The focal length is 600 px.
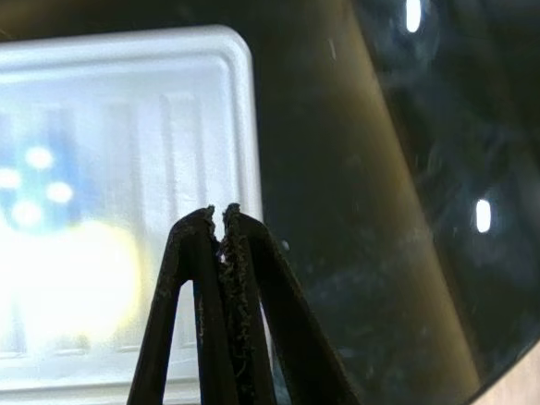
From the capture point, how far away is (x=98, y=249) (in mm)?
301

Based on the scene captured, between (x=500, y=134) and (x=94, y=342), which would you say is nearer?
(x=94, y=342)

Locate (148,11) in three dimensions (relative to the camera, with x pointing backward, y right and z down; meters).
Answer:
(-0.378, -0.078, -0.120)

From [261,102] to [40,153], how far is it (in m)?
0.15

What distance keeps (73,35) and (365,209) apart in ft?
0.70

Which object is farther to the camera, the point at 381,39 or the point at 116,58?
the point at 381,39

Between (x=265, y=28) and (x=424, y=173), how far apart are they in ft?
0.44

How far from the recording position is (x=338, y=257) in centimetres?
38.4

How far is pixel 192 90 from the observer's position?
0.31 m

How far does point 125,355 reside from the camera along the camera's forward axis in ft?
0.97

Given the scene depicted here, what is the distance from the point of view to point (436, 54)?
402 millimetres

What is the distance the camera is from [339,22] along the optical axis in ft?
1.29

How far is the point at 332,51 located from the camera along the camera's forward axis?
0.39m

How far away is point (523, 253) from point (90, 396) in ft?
0.92

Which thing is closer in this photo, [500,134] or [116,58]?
[116,58]

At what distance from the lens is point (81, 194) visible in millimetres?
301

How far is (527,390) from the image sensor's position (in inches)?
32.44

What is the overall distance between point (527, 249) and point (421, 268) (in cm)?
6.8

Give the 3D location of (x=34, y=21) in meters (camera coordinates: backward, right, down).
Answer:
(-0.365, -0.148, -0.114)

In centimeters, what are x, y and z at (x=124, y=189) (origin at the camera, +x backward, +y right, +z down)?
(-30.5, -7.7, -0.8)

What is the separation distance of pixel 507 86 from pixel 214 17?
18.6 cm
